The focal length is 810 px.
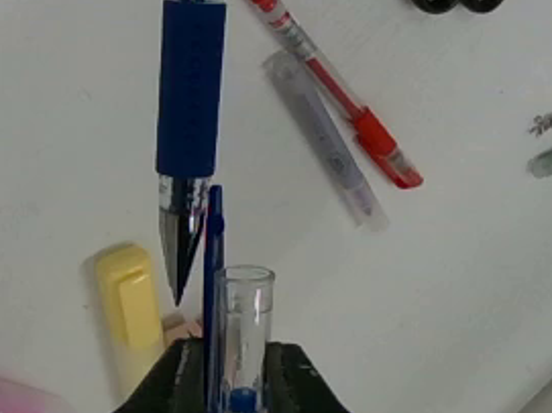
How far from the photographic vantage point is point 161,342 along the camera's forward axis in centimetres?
36.0

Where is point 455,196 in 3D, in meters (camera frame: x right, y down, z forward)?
(0.096, -0.005, 0.440)

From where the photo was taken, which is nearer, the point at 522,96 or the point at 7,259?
the point at 7,259

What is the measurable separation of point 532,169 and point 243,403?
36.5 centimetres

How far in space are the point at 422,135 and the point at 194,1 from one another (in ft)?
0.935

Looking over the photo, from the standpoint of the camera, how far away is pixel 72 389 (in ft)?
1.163

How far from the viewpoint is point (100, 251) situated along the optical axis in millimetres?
324

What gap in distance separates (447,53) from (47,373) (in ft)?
0.760

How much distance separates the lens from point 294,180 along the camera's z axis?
14.38 inches

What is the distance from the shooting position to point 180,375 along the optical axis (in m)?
0.118

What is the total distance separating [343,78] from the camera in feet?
1.152

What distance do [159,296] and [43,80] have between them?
12.0 cm

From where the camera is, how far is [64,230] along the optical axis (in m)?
0.310

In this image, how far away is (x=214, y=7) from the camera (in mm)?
128

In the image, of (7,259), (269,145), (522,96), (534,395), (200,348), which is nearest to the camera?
(200,348)

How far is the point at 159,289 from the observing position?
0.354m

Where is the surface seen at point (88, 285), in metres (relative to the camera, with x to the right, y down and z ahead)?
(-0.078, 0.033, 0.330)

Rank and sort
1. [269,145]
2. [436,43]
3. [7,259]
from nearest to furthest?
[7,259] → [269,145] → [436,43]

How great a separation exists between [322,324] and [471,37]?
0.165 meters

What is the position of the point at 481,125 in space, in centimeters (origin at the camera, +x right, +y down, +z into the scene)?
(10.5, -4.1, 42.1)

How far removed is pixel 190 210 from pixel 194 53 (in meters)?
0.027

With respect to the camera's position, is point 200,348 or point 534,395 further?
point 534,395

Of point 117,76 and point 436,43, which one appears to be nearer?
point 117,76
